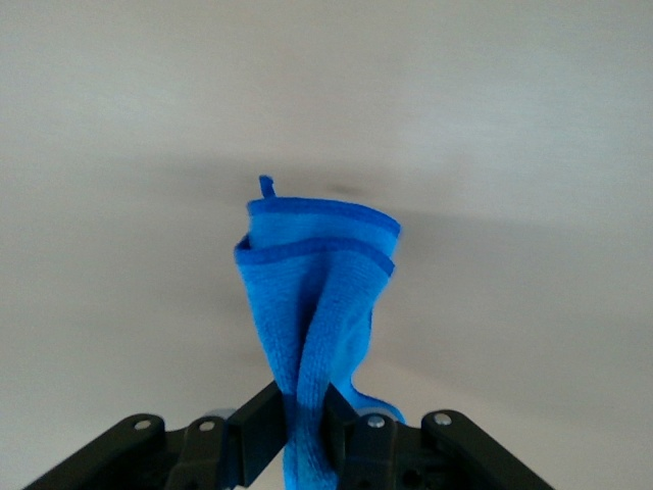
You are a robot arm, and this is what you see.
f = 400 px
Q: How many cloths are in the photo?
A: There is one cloth.
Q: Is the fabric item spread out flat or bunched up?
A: Bunched up and folded
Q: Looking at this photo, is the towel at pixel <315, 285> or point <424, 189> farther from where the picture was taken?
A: Point <424, 189> is the more distant one.
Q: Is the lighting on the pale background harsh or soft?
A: Soft and dim
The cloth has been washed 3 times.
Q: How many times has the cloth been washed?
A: 3 times
